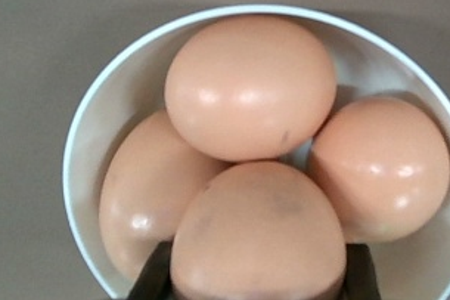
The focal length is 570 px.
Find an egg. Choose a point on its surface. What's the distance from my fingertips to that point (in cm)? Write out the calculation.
Where the fingertips would meet: at (265, 275), depth ≈ 16.4 cm
Egg: at (251, 80), depth ≈ 14.7 cm
Ahead = object depth − fingertip depth = 14.7 − 16.4 = -1.7 cm
Right of the fingertips ≈ -0.2 cm
Down from the fingertips ≈ -5.6 cm
Total distance = √(ahead² + right² + down²) = √((-1.7)² + (-0.2)² + (-5.6)²) = 5.9 cm
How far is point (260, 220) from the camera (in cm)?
13.9
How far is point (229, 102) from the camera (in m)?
0.147
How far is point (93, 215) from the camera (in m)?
0.172
